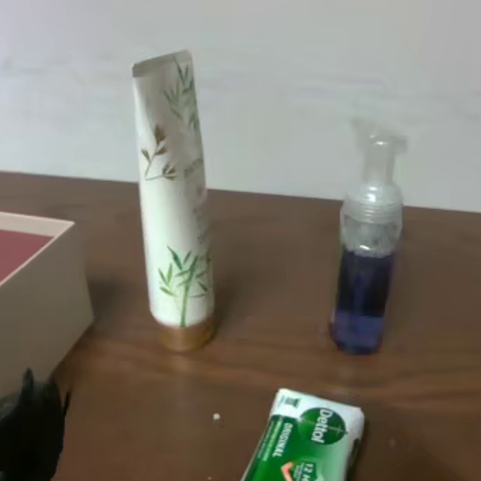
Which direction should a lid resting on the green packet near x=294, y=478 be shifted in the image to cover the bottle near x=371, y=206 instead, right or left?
right
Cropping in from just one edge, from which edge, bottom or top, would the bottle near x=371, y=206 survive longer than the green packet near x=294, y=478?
bottom
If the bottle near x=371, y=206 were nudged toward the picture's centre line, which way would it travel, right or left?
left
